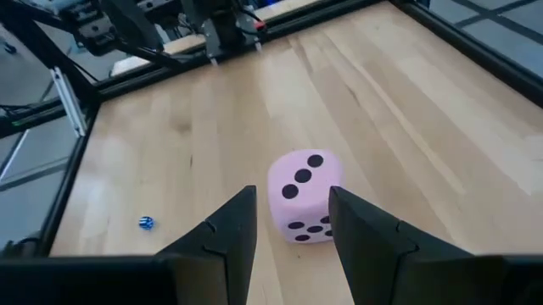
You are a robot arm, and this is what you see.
Operator: Measure point <428, 45> to the pink die near <306, 195>, straight line.
Robot: Approximately 15.7 inches
Operator: Measure point <204, 230> to point <344, 53>, straight line.
Robot: Approximately 20.9 inches
Operator: Measure point <389, 38> to point <120, 216>, straight line.
Robot: Approximately 22.2 inches
